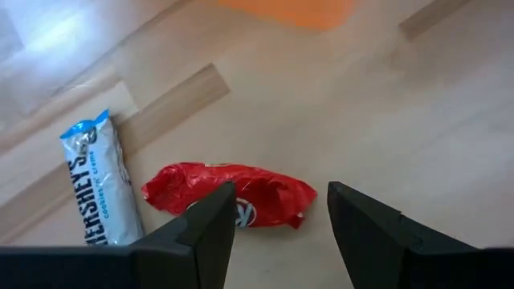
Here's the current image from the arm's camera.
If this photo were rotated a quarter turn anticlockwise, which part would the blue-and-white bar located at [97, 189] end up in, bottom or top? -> bottom
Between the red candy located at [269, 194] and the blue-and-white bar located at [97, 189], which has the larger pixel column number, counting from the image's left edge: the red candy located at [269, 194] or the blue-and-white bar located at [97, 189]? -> the red candy
